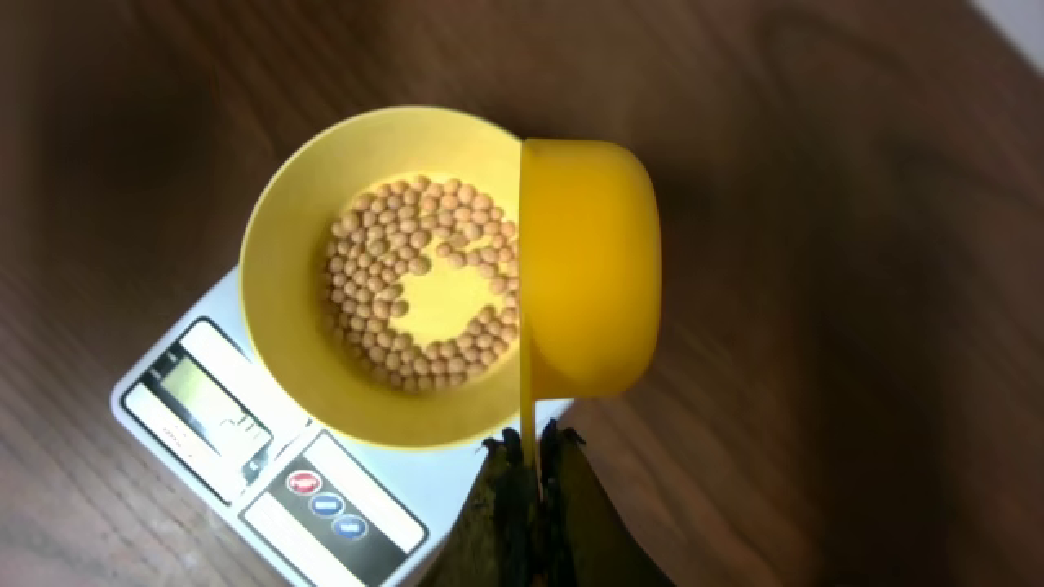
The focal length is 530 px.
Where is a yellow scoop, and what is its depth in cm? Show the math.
Position in the image: (589, 219)
Endpoints: (521, 300), (659, 300)
Apparent span = 659 - 521 = 138 px
Actual span ≈ 2.7 cm
Distance from the camera = focal length * actual span / apparent span = 530 * 2.7 / 138 = 10.4 cm
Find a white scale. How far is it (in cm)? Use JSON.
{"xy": [343, 506], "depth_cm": 23.7}
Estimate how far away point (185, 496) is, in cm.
24.7
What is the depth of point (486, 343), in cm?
22.1
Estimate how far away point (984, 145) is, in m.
0.312
